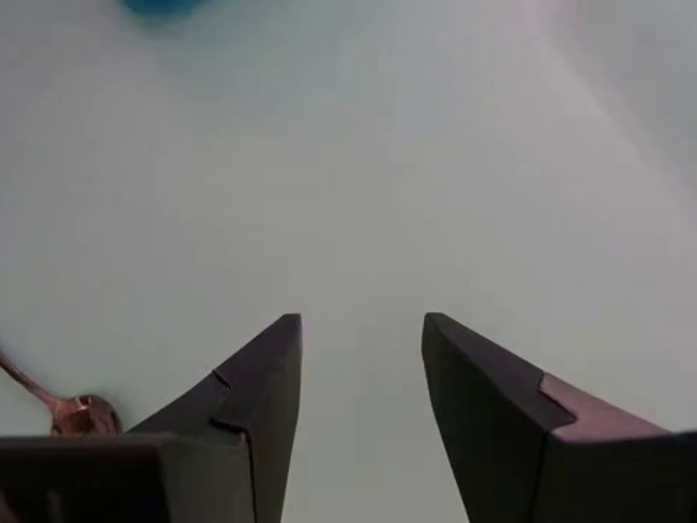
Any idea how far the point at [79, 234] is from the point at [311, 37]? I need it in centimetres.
roughly 18.3 cm
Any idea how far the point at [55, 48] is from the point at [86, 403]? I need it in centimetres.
roughly 22.5 cm
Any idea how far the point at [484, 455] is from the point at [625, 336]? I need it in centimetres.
roughly 20.5 cm
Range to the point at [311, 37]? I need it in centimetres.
roughly 29.6 cm
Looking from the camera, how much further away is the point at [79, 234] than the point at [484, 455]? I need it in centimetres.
roughly 18.5 cm
